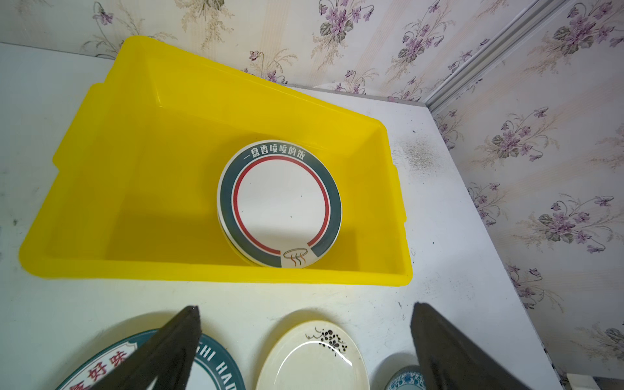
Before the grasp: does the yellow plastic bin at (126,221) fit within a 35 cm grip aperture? yes
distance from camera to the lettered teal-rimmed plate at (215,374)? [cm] 23.5 cm
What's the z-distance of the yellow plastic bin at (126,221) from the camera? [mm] 255 mm
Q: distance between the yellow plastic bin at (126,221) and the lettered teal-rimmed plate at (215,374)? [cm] 18.9 cm
